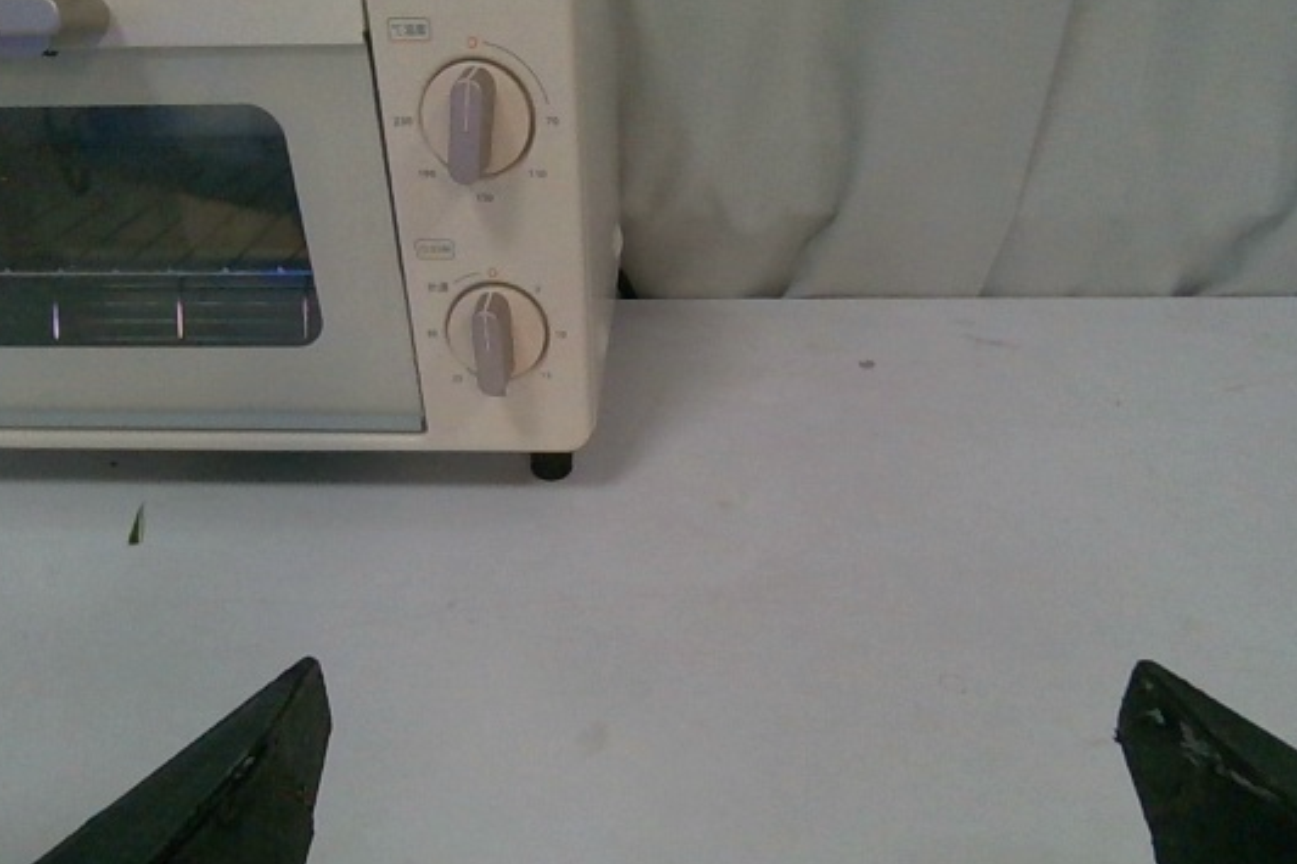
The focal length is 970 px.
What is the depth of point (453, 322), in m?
0.351
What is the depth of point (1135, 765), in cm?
9.8
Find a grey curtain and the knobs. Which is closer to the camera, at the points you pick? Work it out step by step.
Grey curtain: pixel (1015, 69), depth ≈ 49.6 cm
Knobs: pixel (475, 125), depth ≈ 30.3 cm
Compare the depths: 30.3 < 49.6
Closer to the camera: knobs
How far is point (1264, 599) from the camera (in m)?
0.350
